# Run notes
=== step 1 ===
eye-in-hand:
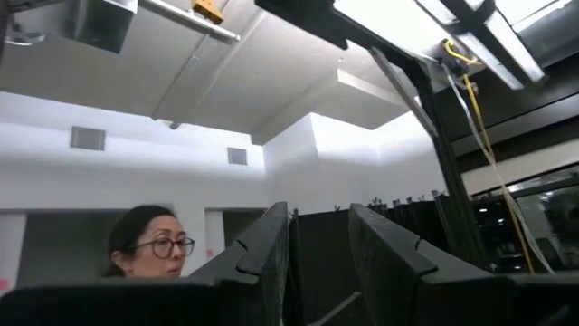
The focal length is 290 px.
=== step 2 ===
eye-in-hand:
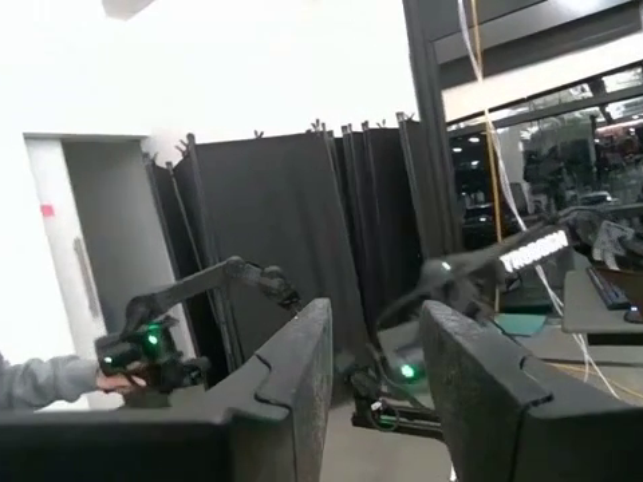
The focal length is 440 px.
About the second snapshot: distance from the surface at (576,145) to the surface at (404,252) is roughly 1.6 m
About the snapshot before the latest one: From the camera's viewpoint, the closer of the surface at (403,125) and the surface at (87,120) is the surface at (87,120).
